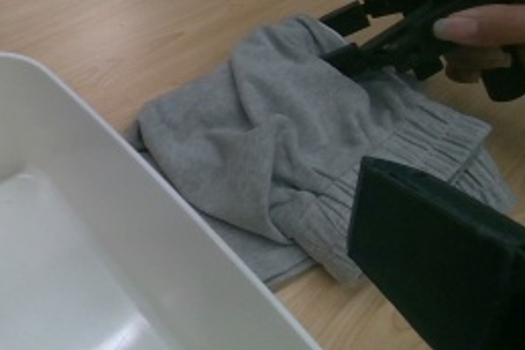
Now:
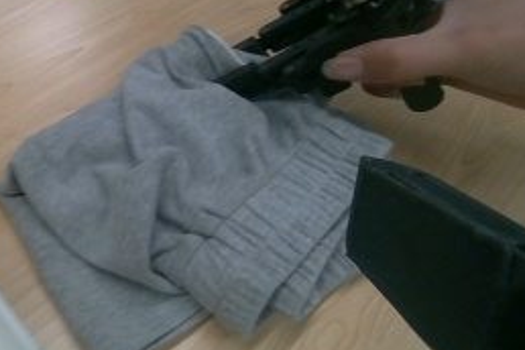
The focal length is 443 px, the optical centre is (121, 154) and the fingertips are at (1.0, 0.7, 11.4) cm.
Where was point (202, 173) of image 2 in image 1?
[307, 142]
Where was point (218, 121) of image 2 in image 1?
[320, 98]
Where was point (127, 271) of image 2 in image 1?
[243, 219]
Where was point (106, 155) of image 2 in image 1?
[219, 121]
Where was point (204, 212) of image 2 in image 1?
[316, 172]
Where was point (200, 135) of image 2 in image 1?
[305, 108]
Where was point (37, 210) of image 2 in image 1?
[159, 164]
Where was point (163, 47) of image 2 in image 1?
[270, 26]
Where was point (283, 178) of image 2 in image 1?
[386, 150]
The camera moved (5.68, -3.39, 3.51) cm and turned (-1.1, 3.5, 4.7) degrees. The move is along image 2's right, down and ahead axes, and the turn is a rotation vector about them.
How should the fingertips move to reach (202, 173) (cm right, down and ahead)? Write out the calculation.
Match in image 1: (307, 142)
Lens distortion: small
Corrected for the turn = (307, 142) rotated by (1.1, -3.5, -4.7) degrees = (274, 120)
Parallax in x = 274 − 202 = 72 px
Pixels from centre = 274 − 121 = 153 px
Depth = (focal length × move right − pixels from centre × move ahead) ÷ parallax = (443 × 5.68 − 153 × 3.51) ÷ 72 = (2516.24 − 537.03) ÷ 72 = 1979.21 ÷ 72 = 27.5 cm
Right of the camera = (x − centre x) × depth ÷ focal length = (202 − 121) × 27.5 ÷ 443 = 5.0 cm
Down from the camera = (y − centre y) × depth ÷ focal length = (173 − 154) × 27.5 ÷ 443 = 1.2 cm
Offset = (right, down, depth) − fingertips = (5.0, 1.2, 27.5) − (1.0, 0.7, 11.4) = (4.0, 0.5, 16.1) cm
Between the fingers? no
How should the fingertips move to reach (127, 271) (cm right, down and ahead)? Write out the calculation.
Match in image 1: (243, 219)
Lens distortion: small
Corrected for the turn = (243, 219) rotated by (1.1, -3.5, -4.7) degrees = (219, 201)
Parallax in x = 219 − 127 = 92 px
Pixels from centre = 219 − 121 = 98 px
Depth = (focal length × move right − pixels from centre × move ahead) ÷ parallax = (443 × 5.68 − 98 × 3.51) ÷ 92 = (2516.24 − 343.98) ÷ 92 = 2172.26 ÷ 92 = 23.6 cm
Right of the camera = (x − centre x) × depth ÷ focal length = (127 − 121) × 23.6 ÷ 443 = 0.3 cm
Down from the camera = (y − centre y) × depth ÷ focal length = (271 − 154) × 23.6 ÷ 443 = 6.2 cm
Offset = (right, down, depth) − fingertips = (0.3, 6.2, 23.6) − (1.0, 0.7, 11.4) = (-0.7, 5.5, 12.2) cm
Between the fingers? no
